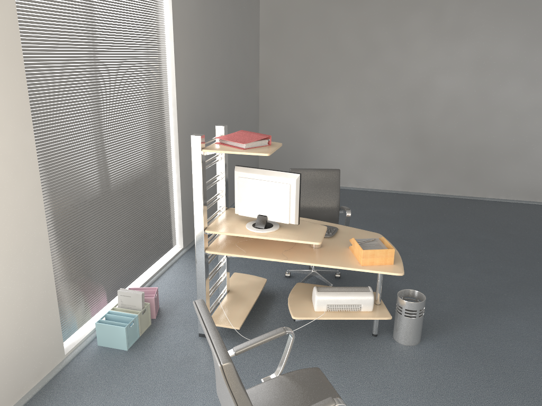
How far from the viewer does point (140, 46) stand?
406cm

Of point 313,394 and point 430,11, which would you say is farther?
point 430,11

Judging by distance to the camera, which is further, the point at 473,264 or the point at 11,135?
the point at 473,264

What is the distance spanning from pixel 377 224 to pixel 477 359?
2807 millimetres

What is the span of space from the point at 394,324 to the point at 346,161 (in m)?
4.27

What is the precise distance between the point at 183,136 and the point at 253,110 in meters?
2.64

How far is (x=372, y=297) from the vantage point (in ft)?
11.2

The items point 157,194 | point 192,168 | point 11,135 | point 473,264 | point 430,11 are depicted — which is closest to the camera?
point 11,135

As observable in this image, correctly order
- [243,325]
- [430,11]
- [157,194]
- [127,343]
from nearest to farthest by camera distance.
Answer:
[127,343] → [243,325] → [157,194] → [430,11]

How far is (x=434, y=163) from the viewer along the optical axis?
7.24 m

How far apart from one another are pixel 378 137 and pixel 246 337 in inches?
182

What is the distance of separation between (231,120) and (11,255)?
4.00m

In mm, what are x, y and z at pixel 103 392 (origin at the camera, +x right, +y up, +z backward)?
(-1079, -1223, -3024)

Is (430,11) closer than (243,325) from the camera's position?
No

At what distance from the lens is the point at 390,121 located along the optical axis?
7.22 meters

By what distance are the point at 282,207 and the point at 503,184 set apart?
201 inches

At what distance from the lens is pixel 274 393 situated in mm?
2272

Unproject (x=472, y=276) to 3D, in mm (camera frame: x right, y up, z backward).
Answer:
(2015, -737, -4684)

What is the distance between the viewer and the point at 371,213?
6.50m

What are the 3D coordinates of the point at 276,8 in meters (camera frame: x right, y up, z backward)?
(0.08, 2.96, -7.15)

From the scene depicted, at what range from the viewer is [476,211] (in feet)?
21.9

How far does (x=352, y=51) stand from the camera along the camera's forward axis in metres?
7.06

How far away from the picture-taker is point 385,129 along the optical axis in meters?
7.27
